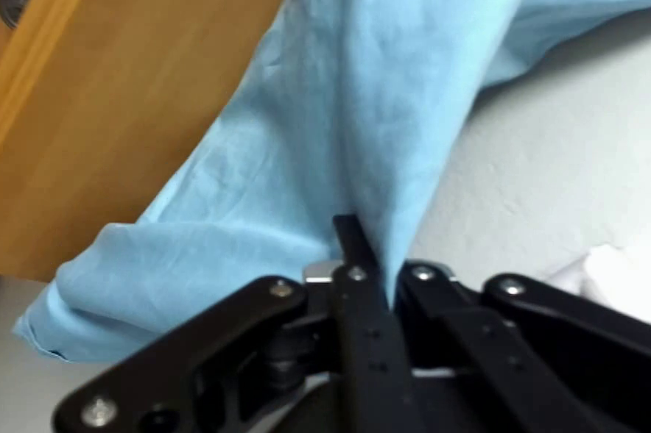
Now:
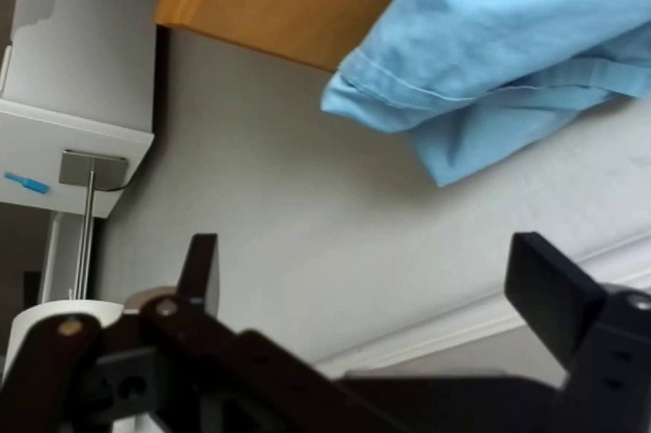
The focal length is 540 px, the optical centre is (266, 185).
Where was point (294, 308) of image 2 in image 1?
out of view
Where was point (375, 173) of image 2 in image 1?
hidden
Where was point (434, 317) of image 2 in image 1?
out of view
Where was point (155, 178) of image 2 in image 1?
out of view
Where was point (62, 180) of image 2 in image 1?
out of view
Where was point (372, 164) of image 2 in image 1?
hidden
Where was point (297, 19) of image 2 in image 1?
[36, 256]
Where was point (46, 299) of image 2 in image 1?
out of view
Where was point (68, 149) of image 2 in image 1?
out of view
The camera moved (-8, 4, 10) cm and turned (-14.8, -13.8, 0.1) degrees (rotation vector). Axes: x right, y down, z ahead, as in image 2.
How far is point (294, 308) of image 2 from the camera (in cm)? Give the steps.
Same point in image 1: out of view, so can't triangulate
Depth ≈ 62.2 cm
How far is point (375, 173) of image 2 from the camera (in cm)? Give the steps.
Same point in image 1: hidden, so can't triangulate
Depth ≈ 52.7 cm
